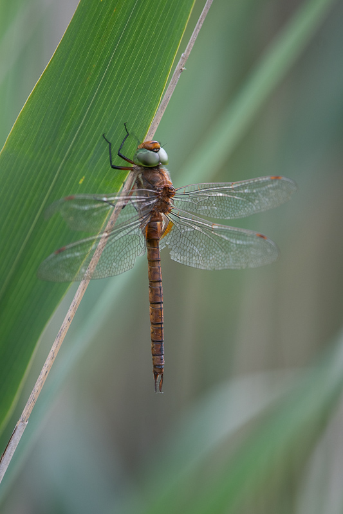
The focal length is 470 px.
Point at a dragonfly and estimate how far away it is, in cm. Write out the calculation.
Position in the image: (165, 228)
Edges: (39, 266), (296, 187)
Span in pixels = √((296 - 39)² + (266 - 187)²) = 269 px
True span ≈ 7.0 cm
Depth = focal length · true span / span in pixels = 470 · 7.0 / 269 = 12.2 cm
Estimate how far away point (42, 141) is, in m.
0.09
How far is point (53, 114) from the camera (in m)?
0.09
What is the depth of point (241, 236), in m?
0.12
